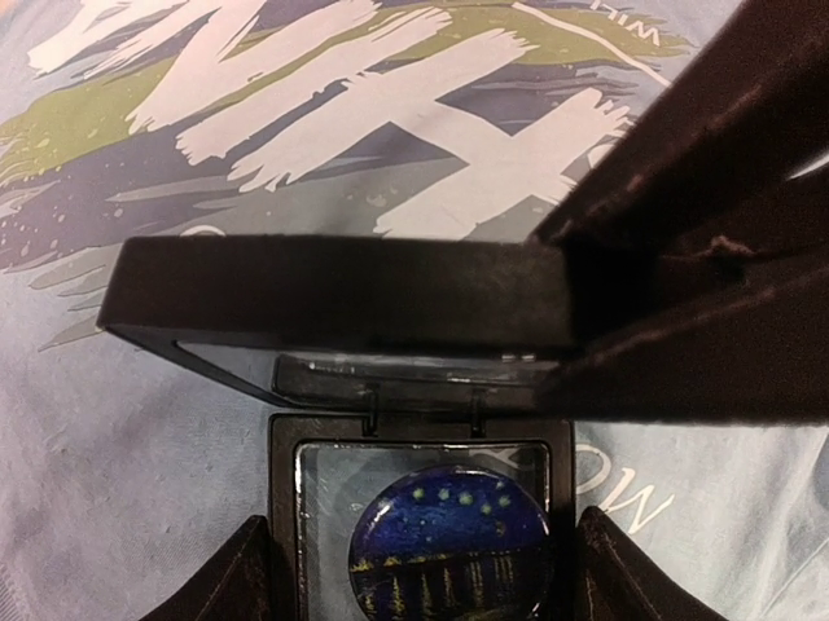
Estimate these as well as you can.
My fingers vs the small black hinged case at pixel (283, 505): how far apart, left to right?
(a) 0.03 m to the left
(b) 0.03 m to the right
a

